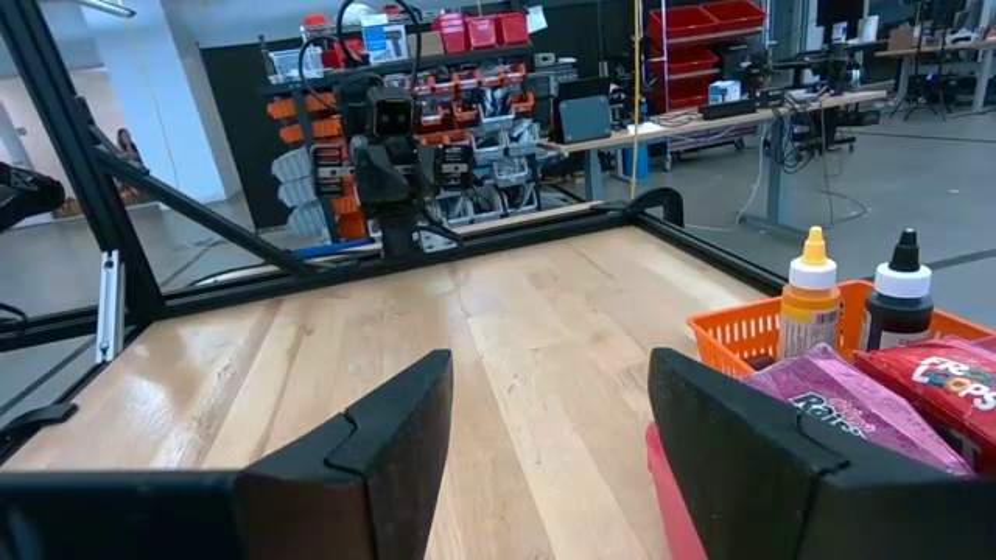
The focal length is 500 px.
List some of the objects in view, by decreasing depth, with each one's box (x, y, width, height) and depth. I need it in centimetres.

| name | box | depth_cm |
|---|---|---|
| red plastic bin | [668, 47, 51, 28] | 479.4 |
| wooden desk | [543, 90, 344, 150] | 303.4 |
| orange storage bin | [512, 92, 23, 22] | 230.6 |
| red plastic bin | [495, 12, 34, 33] | 219.3 |
| red plastic bin | [465, 16, 33, 34] | 215.7 |
| wooden desk | [3, 229, 758, 331] | 48.6 |
| orange plastic basket | [688, 280, 306, 98] | 37.9 |
| yellow glue bottle | [778, 227, 62, 132] | 33.5 |
| black glue bottle | [859, 229, 75, 121] | 30.8 |
| purple candy bag | [742, 344, 229, 132] | 18.7 |
| red candy bag | [854, 339, 142, 135] | 16.8 |

